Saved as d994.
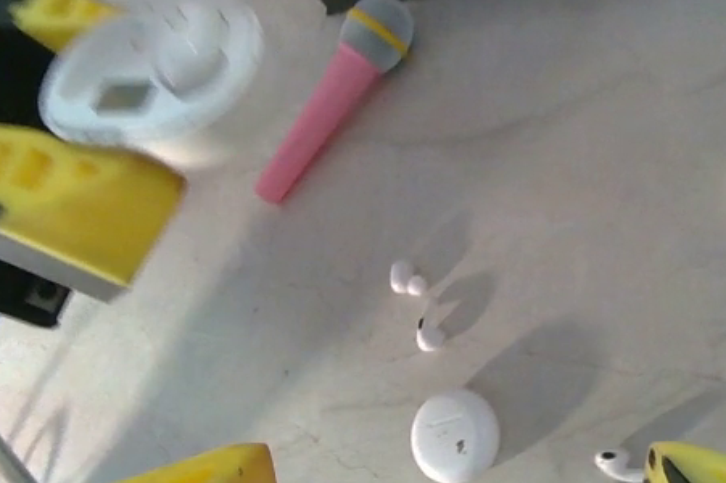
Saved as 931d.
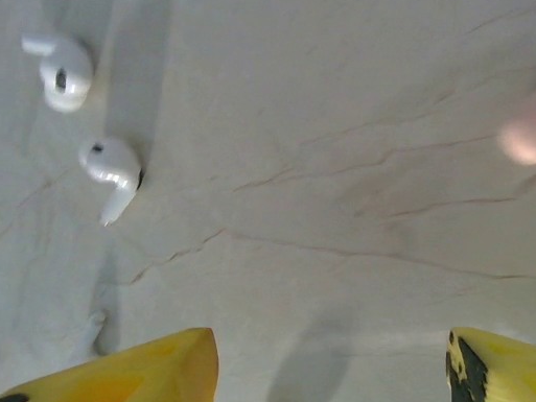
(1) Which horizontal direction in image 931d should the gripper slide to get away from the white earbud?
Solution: Right
